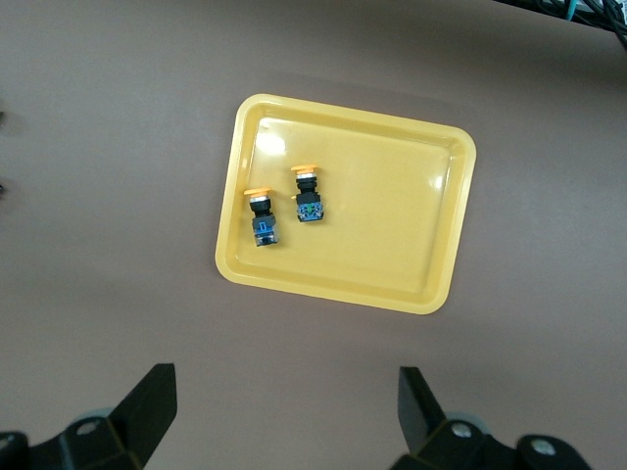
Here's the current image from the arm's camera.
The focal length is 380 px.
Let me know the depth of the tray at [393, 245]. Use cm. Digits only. 55.7
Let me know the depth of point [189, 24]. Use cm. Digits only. 53.7
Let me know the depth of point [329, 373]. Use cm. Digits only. 57.3
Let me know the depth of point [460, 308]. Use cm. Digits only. 56.2
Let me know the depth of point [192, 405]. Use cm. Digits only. 58.2
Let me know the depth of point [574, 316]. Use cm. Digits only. 56.1
